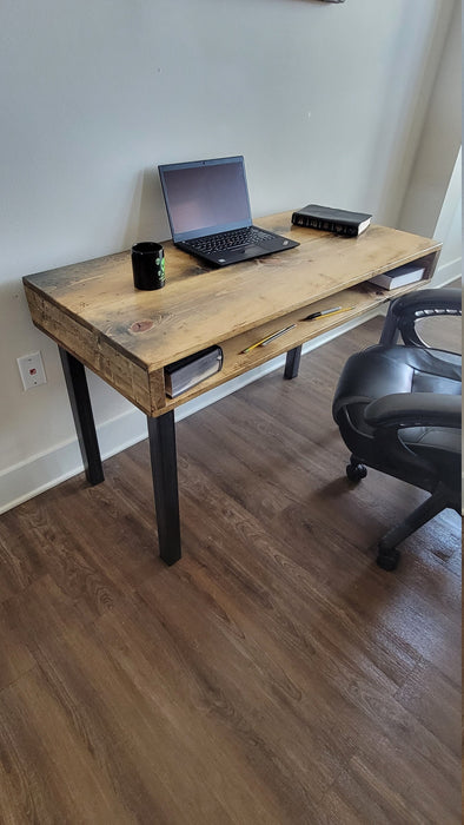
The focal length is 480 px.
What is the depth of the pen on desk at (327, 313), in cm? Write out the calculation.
Edge pixels: (300, 320), (352, 306)
Physical span: about 15.4 cm
Span in the image = sqrt((352 - 300)^2 + (320 - 306)^2) = 54 px
Depth = focal length * physical span / span in the image = 480 * 15.4 / 54 = 136.9 cm
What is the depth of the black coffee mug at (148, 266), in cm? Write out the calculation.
Edge pixels: (148, 241), (148, 291)
Physical span: about 11.7 cm
Span in the image = 291 - 241 = 50 px
Depth = focal length * physical span / span in the image = 480 * 11.7 / 50 = 112.3 cm
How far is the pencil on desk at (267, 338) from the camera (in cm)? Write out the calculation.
Edge pixels: (241, 354), (295, 324)
Physical span: about 15.9 cm
Span in the image = sqrt((295 - 241)^2 + (354 - 324)^2) = 62 px
Depth = focal length * physical span / span in the image = 480 * 15.9 / 62 = 123.1 cm
